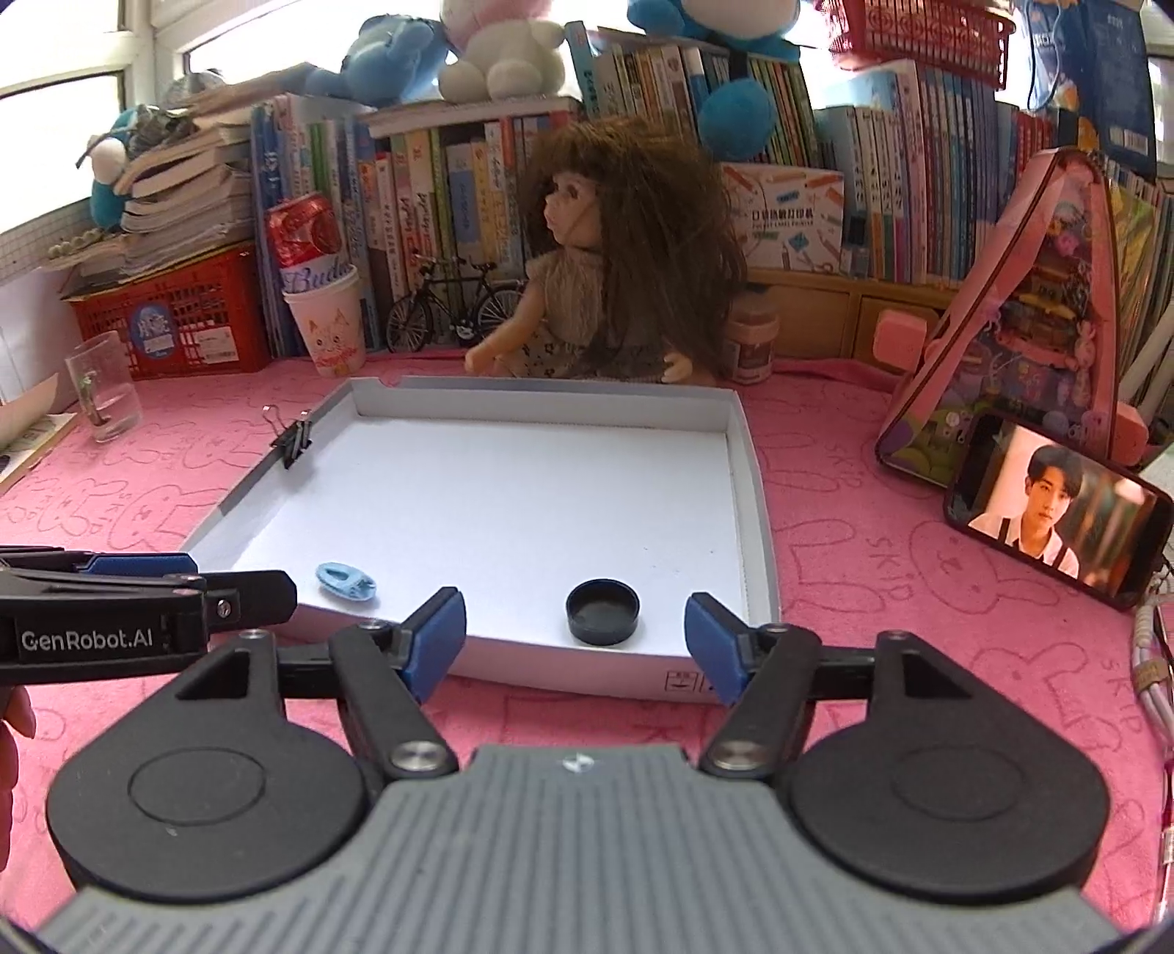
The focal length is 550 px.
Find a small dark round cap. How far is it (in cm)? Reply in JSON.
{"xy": [601, 607], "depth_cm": 25.0}
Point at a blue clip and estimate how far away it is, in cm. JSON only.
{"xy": [344, 581], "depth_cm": 25.4}
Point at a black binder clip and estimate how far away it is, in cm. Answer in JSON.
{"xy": [291, 439], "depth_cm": 33.4}
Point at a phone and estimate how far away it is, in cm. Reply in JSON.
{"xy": [1033, 488], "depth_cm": 25.3}
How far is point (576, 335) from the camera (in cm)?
44.1
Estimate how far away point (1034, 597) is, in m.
0.234
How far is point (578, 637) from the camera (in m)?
0.242
